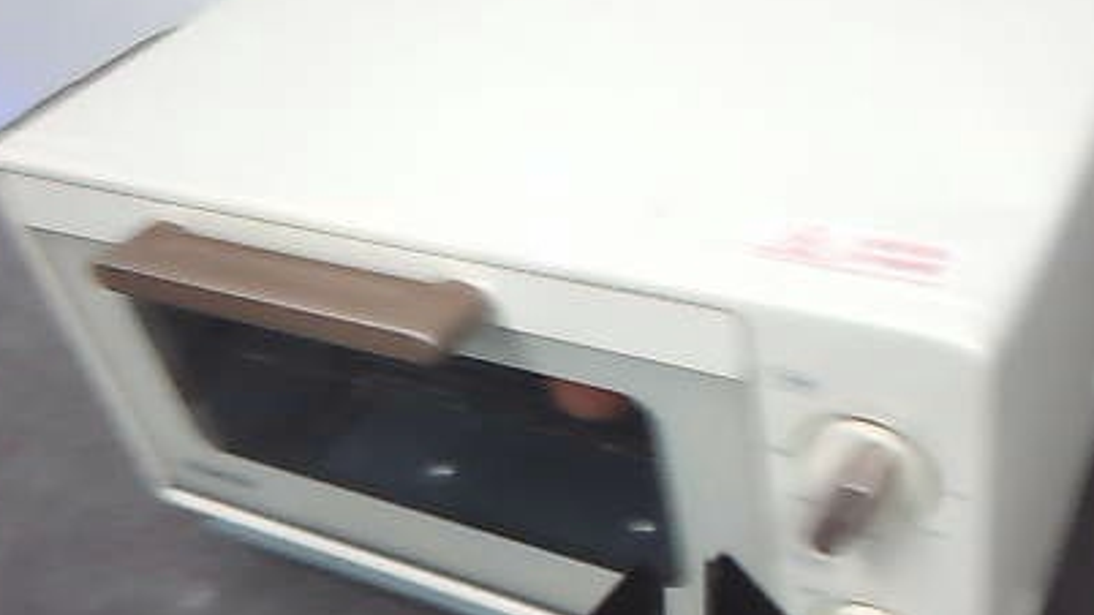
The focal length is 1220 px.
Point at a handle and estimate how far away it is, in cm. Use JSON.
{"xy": [368, 311], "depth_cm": 34.7}
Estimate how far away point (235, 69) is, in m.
0.46
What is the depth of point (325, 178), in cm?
38.3
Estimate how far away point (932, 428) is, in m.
0.30
